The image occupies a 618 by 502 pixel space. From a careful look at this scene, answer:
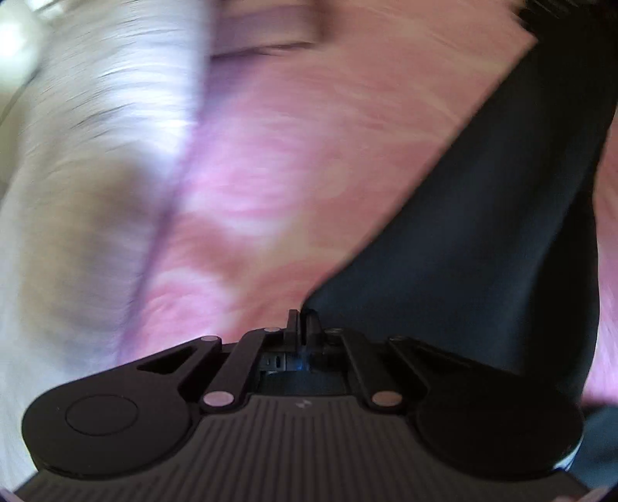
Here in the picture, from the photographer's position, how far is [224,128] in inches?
10.71

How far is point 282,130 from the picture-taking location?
24.5cm

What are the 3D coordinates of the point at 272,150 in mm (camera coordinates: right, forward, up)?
(-29, 240, 85)

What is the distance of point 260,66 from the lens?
0.979 feet

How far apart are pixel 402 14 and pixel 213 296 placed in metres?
0.395

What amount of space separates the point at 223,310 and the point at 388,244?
0.128 metres

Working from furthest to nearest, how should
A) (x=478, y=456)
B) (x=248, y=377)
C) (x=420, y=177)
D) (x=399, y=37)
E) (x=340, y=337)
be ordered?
1. (x=399, y=37)
2. (x=420, y=177)
3. (x=340, y=337)
4. (x=248, y=377)
5. (x=478, y=456)

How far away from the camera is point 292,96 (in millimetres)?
258

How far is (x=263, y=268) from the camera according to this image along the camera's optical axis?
20.6 centimetres

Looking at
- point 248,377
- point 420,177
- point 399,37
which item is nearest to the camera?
point 248,377

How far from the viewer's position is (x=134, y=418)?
0.047 m

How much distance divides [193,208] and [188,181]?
3.5cm

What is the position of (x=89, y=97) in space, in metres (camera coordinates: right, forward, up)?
(-0.231, 0.208, 0.159)

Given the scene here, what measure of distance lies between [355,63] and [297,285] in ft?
0.754

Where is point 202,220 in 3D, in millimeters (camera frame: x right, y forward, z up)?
(-91, 239, 23)

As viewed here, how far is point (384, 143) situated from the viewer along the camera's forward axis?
0.684ft

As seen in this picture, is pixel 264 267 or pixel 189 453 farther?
pixel 264 267

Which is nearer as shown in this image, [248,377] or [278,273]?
[248,377]

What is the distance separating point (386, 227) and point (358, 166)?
0.053 m

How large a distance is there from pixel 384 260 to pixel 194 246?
0.509ft

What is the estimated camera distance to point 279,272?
0.202 meters

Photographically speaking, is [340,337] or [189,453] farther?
[340,337]

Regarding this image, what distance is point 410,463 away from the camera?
1.55 inches
